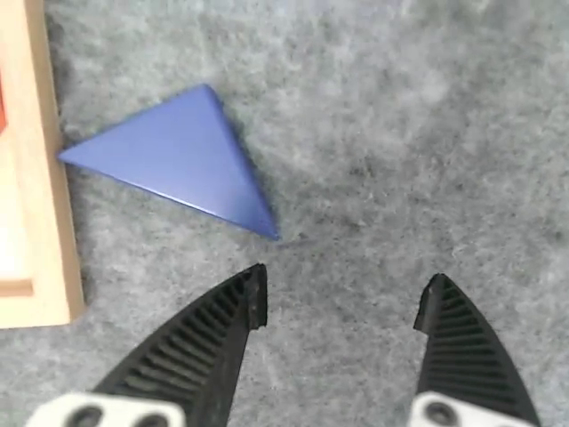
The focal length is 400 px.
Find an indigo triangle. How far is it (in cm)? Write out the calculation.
Location: (173, 160)
Edges: (168, 198), (209, 87)
Size in the image = √((209 − 168)² + (198 − 87)²) = 118 px
True size ≈ 3.4 cm
Distance = focal length × true size / size in the image = 400 × 3.4 / 118 = 11.5 cm
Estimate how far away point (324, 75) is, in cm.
12.1
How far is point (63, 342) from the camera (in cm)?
13.4
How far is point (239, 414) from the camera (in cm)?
14.0
